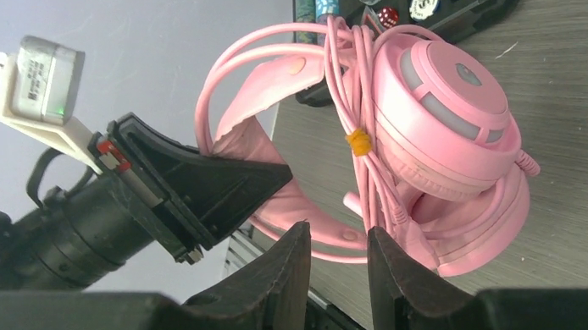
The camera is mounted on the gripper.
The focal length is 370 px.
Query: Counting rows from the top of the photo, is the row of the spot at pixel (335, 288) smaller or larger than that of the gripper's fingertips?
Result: The row number is larger for the spot at pixel (335, 288).
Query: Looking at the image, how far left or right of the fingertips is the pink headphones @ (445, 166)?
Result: 5.3cm to the right or so.
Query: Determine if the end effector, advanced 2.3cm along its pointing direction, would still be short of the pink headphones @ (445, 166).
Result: yes
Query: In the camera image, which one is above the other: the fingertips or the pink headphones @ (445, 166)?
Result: In the camera image, the pink headphones @ (445, 166) is above the fingertips.
